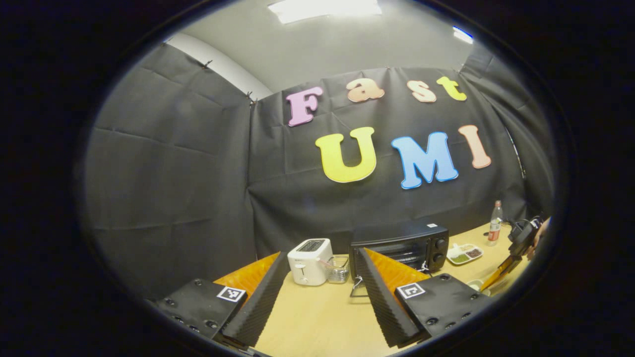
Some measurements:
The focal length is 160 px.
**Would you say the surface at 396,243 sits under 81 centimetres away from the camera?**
yes

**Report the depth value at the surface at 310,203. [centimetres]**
about 86.8 centimetres

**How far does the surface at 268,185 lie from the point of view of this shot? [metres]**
about 0.946 metres

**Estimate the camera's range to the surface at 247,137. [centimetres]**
about 108.8 centimetres

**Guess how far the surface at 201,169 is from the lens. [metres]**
about 0.680 metres

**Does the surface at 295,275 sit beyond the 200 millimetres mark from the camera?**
yes

